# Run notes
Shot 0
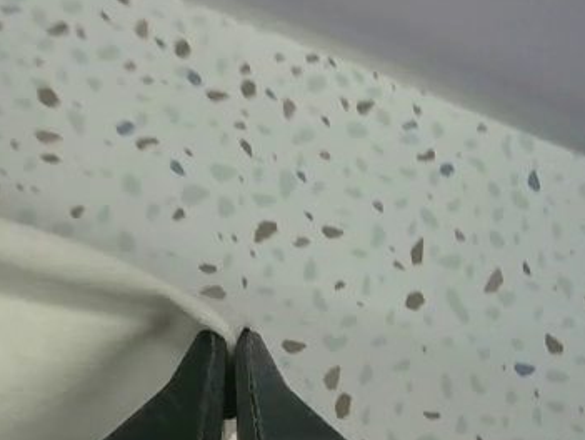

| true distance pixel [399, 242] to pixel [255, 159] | 0.145 metres |
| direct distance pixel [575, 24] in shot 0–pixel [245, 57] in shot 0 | 0.284 metres |
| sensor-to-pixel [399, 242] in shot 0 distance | 0.586 metres |
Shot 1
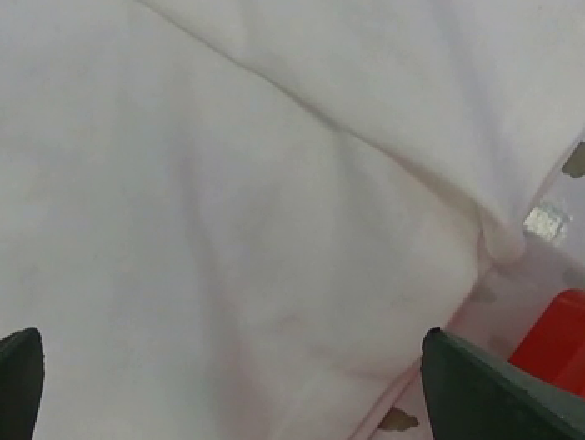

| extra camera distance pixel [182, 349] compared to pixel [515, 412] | 0.147 metres |
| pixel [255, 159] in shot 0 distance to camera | 0.581 metres |
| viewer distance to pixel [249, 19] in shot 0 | 0.637 metres |
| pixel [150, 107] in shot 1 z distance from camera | 0.237 metres |
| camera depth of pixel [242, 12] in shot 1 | 0.235 metres |
